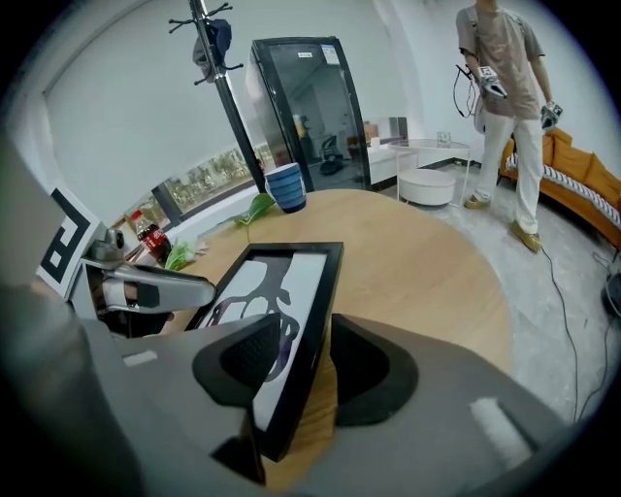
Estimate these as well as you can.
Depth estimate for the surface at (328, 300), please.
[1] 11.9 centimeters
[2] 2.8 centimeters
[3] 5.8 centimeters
[1]

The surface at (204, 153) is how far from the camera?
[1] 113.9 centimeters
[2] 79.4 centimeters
[2]

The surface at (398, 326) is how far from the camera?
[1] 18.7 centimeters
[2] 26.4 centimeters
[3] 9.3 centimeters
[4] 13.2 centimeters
[3]

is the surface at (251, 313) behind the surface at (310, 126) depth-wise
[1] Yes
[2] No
[2]

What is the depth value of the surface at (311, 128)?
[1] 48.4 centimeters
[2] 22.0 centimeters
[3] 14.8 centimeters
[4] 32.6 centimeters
[1]

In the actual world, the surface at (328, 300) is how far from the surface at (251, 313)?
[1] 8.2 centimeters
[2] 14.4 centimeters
[1]

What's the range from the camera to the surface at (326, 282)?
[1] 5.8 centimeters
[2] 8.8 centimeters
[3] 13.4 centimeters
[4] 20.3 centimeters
[3]

